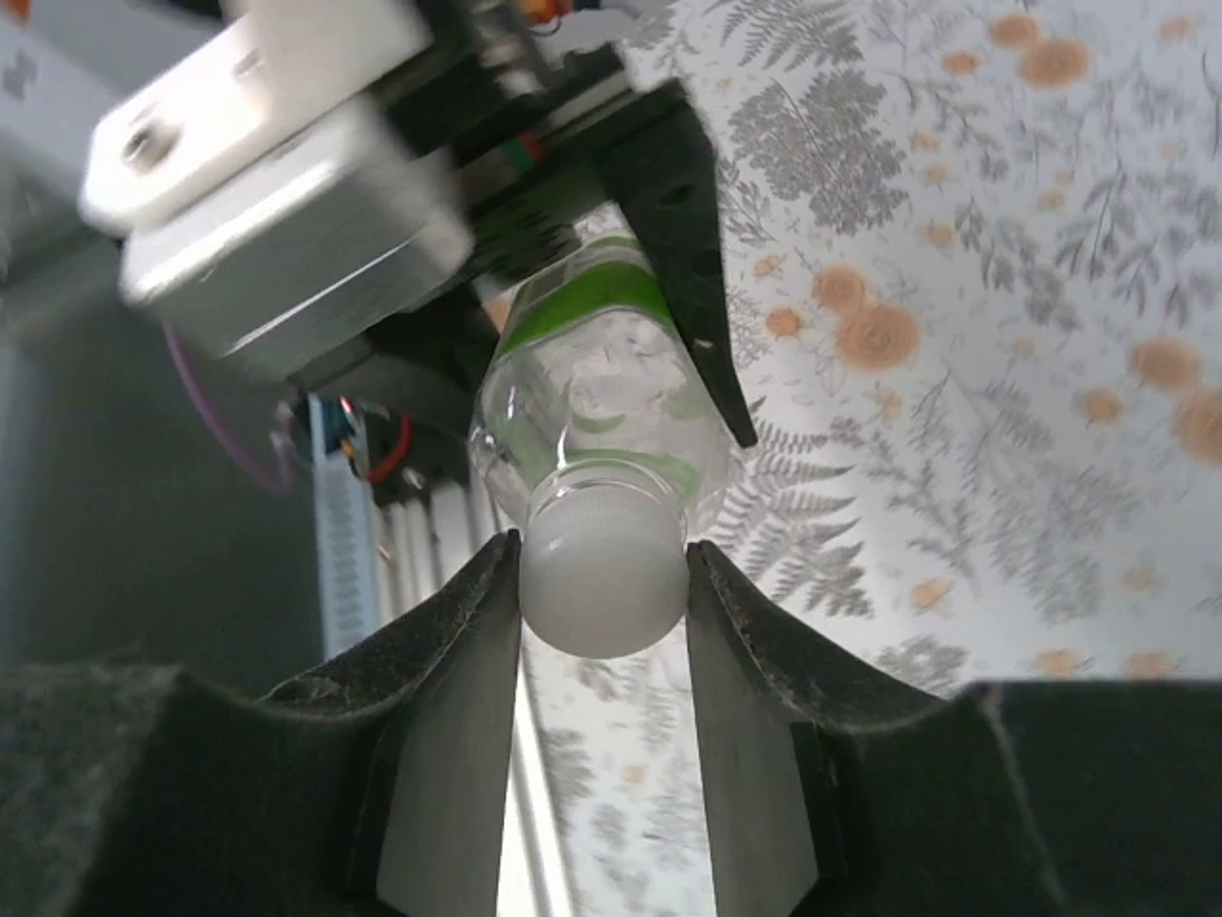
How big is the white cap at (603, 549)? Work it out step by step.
Actual span ≈ 3.6 cm
Edges: (603, 465), (603, 658)
Apparent span = 658 - 465 = 193 px
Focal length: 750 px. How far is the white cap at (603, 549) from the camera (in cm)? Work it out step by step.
Distance from the camera = focal length × actual span / apparent span = 750 × 3.6 / 193 = 14.0 cm
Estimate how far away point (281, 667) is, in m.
0.490
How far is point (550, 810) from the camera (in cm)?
39.7
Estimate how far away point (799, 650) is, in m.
0.088
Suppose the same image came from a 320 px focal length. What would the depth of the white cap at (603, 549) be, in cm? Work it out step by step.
Distance from the camera = focal length × actual span / apparent span = 320 × 3.6 / 193 = 6.0 cm
